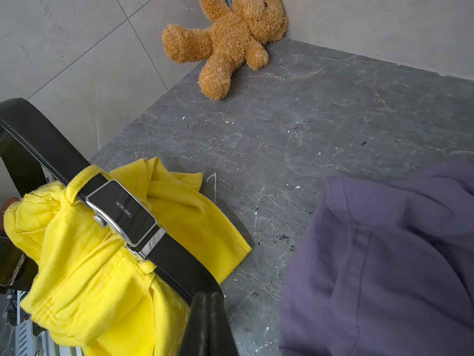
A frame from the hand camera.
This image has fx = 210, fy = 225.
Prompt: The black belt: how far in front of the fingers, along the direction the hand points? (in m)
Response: 0.080 m

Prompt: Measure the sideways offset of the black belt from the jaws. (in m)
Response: 0.073 m to the left

